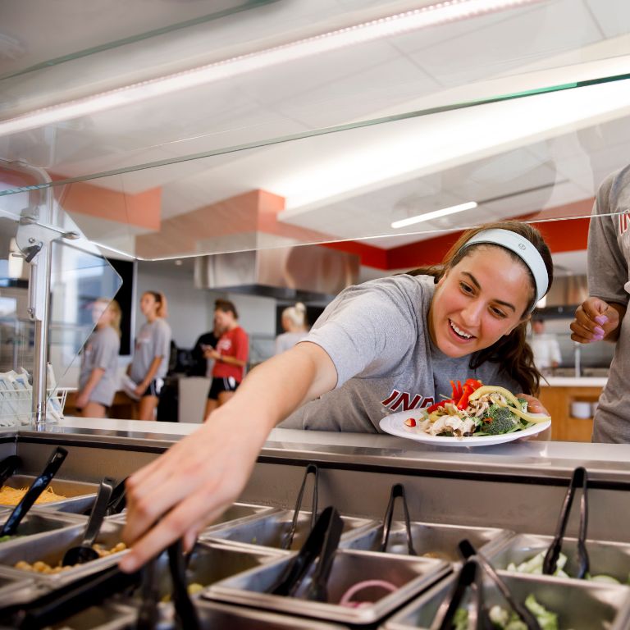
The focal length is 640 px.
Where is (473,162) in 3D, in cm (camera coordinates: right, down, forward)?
(30, -29, 122)

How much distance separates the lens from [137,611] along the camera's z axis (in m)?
0.71

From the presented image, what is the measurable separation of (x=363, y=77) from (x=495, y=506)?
739mm

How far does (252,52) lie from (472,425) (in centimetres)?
84

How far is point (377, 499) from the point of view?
115cm

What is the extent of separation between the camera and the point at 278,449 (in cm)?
127

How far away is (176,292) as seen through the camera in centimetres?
1032

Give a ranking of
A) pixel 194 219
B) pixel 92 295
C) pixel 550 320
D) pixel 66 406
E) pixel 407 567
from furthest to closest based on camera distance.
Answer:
pixel 550 320
pixel 66 406
pixel 92 295
pixel 194 219
pixel 407 567

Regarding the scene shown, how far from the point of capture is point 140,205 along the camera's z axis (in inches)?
65.0

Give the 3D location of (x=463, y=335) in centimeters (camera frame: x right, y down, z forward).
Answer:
(34, 5, 147)

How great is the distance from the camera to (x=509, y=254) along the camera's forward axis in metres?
1.44

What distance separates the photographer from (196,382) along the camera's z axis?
6.92 metres

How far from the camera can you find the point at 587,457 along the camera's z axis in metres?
1.12

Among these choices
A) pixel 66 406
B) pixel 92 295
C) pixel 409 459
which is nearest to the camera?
pixel 409 459

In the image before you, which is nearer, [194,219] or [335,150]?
[335,150]

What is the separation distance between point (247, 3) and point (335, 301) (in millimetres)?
672

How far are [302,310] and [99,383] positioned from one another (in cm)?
217

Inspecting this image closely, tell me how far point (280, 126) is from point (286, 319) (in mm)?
5246

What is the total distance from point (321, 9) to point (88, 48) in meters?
0.47

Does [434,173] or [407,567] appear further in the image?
[434,173]

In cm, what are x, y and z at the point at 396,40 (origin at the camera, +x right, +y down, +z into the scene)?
(12, -42, 97)

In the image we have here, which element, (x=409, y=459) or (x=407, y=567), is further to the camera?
(x=409, y=459)

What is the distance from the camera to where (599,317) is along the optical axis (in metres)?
1.63
